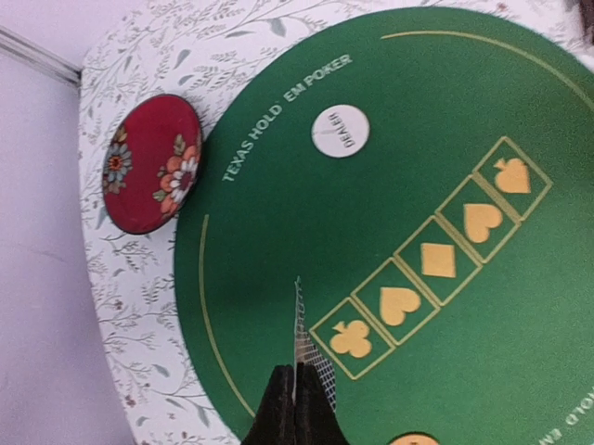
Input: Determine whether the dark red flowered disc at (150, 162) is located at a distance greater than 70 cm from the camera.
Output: no
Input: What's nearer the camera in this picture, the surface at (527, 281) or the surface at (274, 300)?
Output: the surface at (527, 281)
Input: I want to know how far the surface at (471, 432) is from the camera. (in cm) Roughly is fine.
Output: 19 cm
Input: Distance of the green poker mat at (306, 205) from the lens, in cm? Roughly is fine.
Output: 26 cm
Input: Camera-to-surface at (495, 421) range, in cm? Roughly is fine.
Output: 18 cm
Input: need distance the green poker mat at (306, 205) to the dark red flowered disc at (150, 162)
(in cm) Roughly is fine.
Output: 19 cm
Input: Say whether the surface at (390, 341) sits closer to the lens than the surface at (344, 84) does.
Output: yes
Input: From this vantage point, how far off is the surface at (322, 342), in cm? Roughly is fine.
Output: 24 cm
